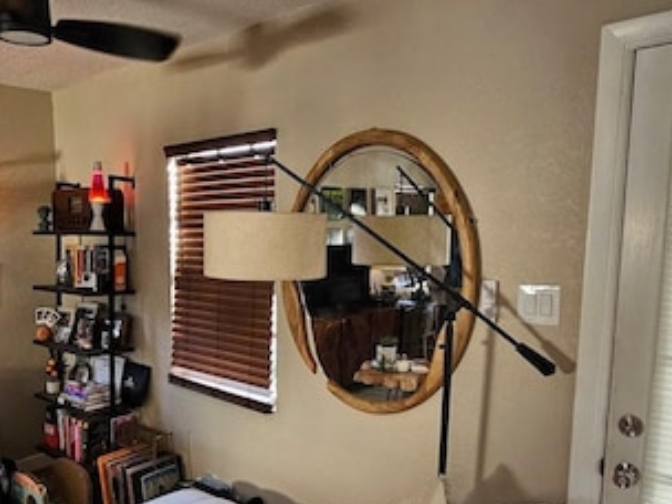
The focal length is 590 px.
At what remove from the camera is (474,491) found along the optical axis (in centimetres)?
201

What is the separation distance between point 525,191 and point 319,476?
140 centimetres

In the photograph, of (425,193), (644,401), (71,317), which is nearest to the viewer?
(644,401)

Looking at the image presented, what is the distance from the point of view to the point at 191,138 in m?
2.90

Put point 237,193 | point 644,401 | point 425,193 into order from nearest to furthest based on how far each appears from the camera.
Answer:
point 644,401
point 425,193
point 237,193

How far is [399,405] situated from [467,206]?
2.49 feet

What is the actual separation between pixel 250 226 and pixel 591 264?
989 mm

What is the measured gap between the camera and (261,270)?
168 cm

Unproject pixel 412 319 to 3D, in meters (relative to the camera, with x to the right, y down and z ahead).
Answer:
(0.27, 0.25, 2.18)

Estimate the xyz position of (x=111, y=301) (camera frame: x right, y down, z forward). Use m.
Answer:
(-1.21, 0.27, 3.00)

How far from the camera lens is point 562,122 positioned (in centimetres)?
188

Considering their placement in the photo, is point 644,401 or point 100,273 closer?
point 644,401

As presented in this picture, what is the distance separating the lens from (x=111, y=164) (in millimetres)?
3305

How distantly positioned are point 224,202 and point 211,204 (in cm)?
10

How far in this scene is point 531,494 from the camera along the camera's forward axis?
190cm

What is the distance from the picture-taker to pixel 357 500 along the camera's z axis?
7.58 ft

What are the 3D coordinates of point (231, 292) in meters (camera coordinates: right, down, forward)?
(-0.52, 0.20, 2.77)

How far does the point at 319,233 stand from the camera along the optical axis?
177 centimetres

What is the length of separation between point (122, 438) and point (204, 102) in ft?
5.94

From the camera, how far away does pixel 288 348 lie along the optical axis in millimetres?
2526

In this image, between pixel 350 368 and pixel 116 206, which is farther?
pixel 116 206

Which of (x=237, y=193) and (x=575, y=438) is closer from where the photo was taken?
(x=575, y=438)

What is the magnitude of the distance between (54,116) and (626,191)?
3309mm
